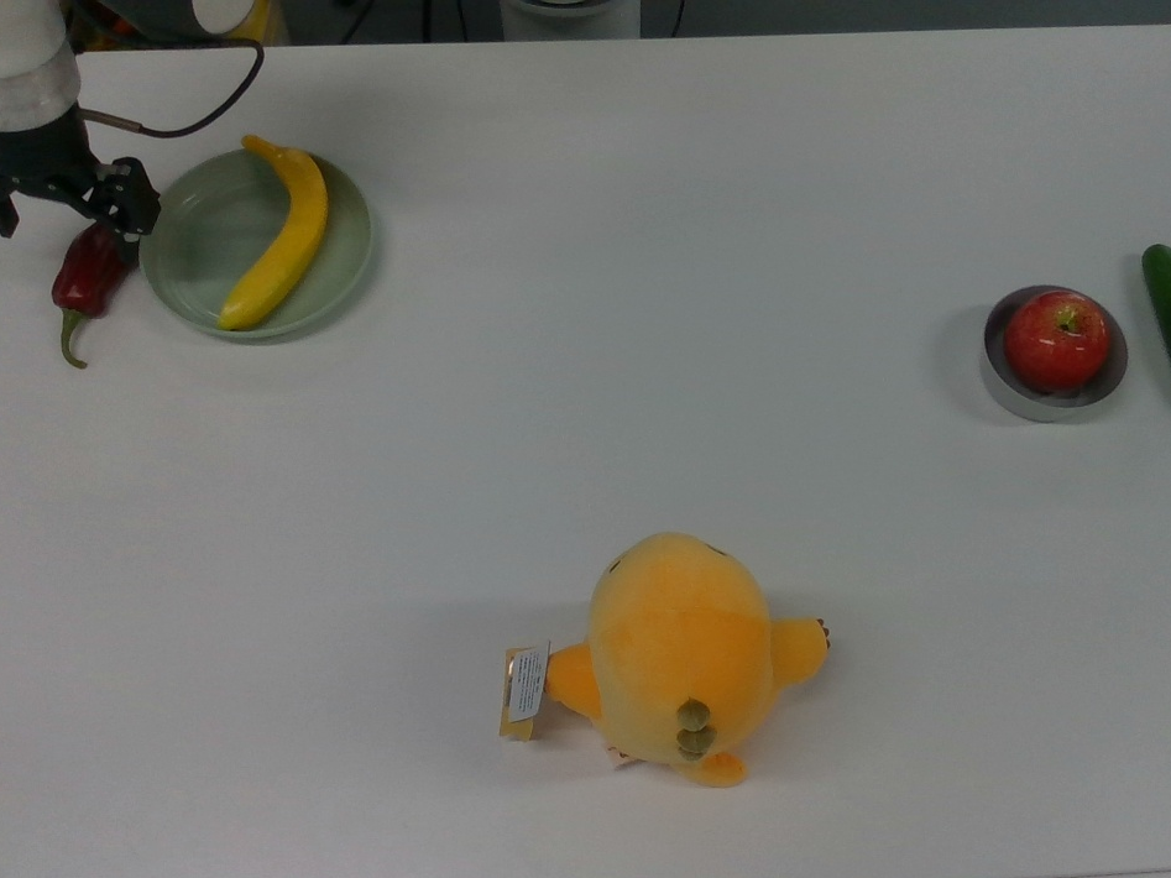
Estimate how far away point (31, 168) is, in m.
0.770
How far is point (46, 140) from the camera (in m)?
0.756
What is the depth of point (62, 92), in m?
0.731
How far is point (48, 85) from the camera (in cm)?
71.7
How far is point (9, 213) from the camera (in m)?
0.875
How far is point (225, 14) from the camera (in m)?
0.694
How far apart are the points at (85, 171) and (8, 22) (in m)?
0.155
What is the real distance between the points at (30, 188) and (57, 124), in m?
0.095
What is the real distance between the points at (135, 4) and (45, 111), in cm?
11.6
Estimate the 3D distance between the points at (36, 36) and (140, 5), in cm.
7.8
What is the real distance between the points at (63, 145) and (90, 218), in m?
0.081
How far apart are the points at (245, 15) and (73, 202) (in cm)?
22.4
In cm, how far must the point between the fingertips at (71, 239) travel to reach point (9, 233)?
4.5
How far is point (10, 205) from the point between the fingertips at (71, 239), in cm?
4.8
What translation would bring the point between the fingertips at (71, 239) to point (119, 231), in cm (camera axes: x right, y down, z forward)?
5.6, 0.1, -3.4
